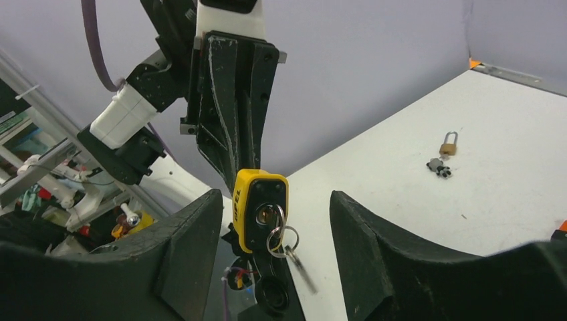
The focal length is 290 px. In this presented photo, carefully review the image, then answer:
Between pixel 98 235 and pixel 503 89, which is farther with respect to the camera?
pixel 98 235

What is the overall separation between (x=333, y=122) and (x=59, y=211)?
2.07 m

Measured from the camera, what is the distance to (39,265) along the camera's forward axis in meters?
0.04

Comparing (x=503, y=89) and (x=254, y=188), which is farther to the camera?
(x=503, y=89)

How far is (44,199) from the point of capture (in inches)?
82.81

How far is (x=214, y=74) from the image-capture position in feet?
0.72

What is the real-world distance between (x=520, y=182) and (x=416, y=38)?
1.554 ft

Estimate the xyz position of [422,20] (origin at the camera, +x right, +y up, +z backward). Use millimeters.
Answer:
(382, 379, -779)

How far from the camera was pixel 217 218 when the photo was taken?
136 mm

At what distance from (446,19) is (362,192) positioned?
0.55 meters

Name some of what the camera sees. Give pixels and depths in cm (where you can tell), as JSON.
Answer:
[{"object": "dangling ring", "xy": [279, 239]}, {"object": "yellow padlock", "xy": [259, 207], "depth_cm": 17.3}]

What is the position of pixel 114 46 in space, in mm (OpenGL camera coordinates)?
(-367, 249, -630)

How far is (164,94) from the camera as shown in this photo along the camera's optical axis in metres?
0.35

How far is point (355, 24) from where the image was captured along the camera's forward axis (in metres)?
0.74

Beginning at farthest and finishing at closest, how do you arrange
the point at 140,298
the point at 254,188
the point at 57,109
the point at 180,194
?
the point at 57,109 → the point at 180,194 → the point at 254,188 → the point at 140,298

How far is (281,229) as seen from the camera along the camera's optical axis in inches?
6.92

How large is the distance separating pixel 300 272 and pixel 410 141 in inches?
16.74

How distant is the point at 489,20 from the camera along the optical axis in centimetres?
73.8
